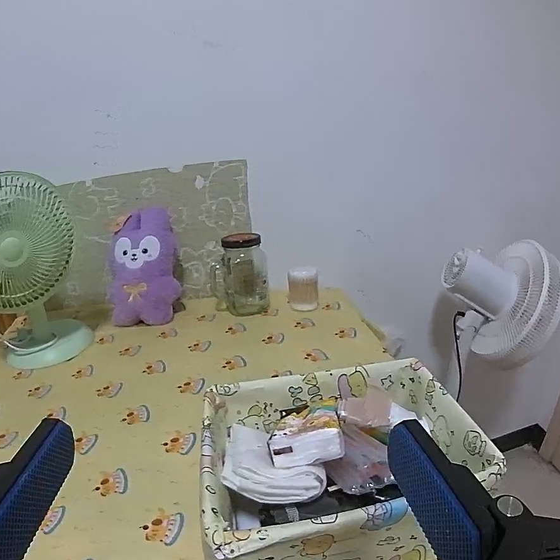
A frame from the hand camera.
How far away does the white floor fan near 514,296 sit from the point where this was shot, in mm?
That's 640 mm.

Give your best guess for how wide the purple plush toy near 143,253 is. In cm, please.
Probably around 12.0 cm.

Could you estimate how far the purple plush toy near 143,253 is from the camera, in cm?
Estimated at 70.2 cm.

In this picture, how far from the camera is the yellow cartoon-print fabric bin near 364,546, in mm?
The depth is 198 mm.

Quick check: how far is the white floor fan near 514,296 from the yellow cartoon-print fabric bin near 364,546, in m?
About 0.691 m, straight-line.

